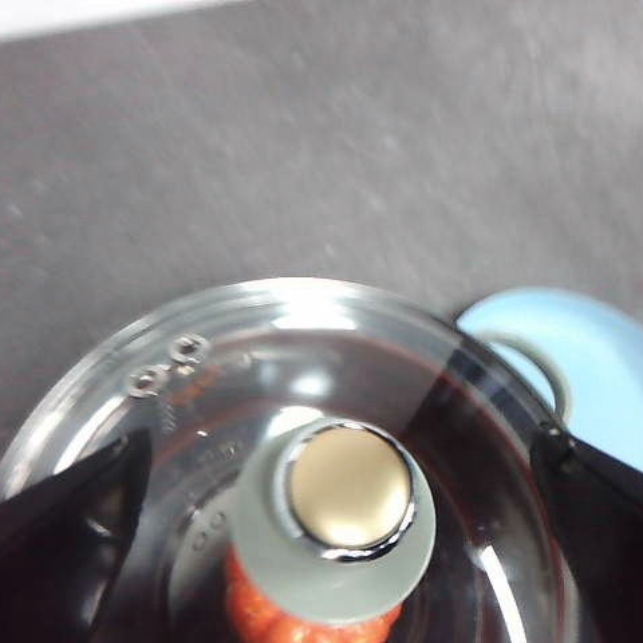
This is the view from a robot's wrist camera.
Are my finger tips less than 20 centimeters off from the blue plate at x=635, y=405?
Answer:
no
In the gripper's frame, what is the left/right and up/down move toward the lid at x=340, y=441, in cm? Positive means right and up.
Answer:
[-0.1, -3.2]
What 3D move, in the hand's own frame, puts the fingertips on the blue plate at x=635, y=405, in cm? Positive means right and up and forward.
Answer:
[21.6, -14.4, 28.7]
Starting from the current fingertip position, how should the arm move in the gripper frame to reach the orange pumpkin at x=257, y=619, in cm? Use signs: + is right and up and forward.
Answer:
[-2.9, -9.8, 4.6]
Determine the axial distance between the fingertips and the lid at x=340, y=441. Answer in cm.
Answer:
5.4
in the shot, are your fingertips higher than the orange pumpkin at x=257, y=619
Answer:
yes
